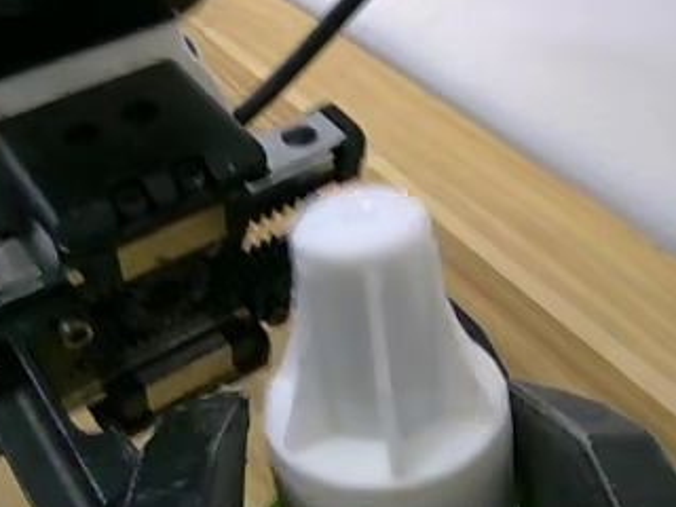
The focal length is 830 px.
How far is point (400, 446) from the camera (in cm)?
8.1
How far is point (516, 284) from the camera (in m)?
0.300
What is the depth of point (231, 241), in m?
0.152
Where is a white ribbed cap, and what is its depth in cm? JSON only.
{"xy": [387, 425], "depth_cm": 8.1}
